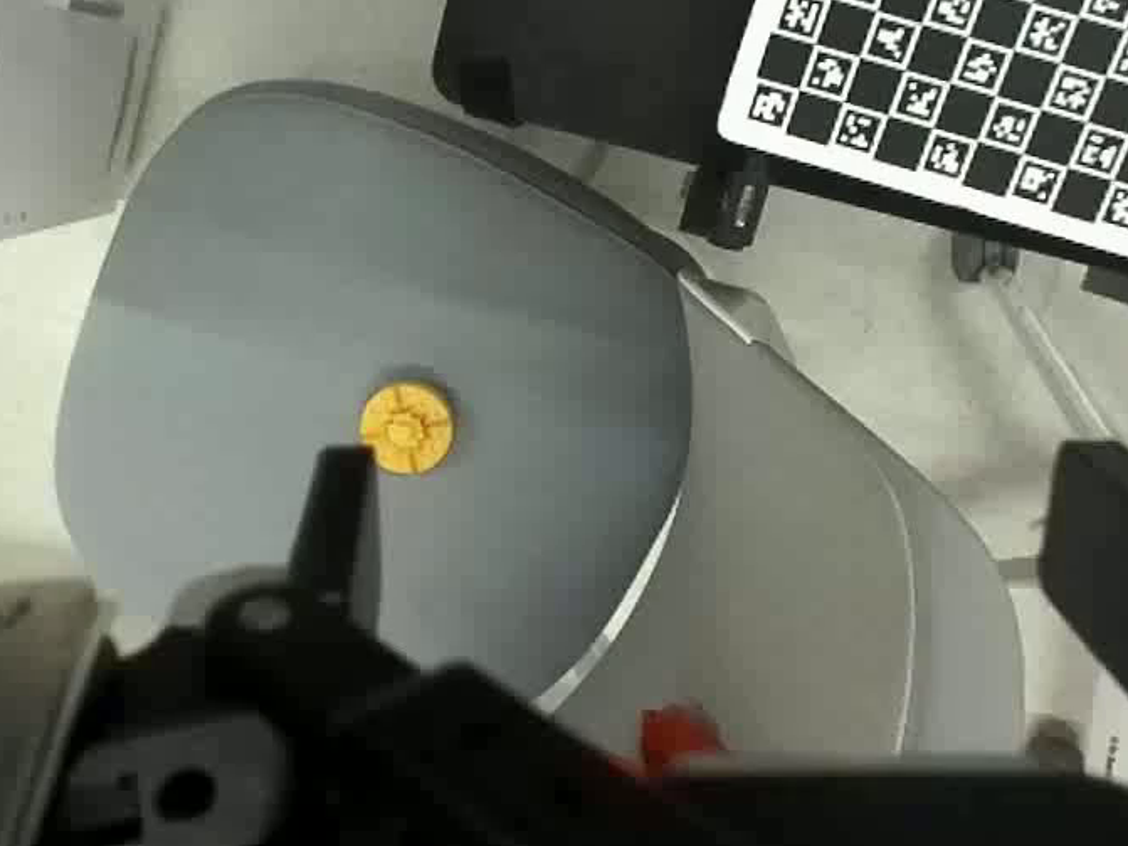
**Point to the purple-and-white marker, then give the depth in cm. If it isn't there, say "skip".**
skip

